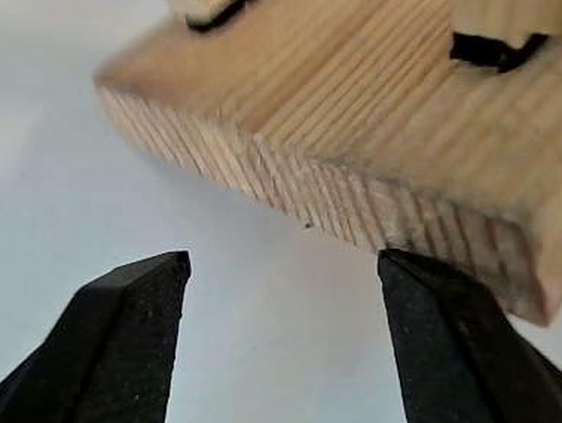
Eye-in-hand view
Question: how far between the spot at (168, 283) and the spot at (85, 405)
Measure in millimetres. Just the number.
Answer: 32

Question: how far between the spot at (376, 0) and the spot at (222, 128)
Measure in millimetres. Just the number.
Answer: 56

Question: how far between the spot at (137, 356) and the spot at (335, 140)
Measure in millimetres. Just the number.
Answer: 56

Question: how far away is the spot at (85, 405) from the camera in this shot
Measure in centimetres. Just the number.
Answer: 5.6

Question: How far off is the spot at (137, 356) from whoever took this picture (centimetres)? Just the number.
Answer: 7.1

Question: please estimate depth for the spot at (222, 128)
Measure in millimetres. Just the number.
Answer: 111

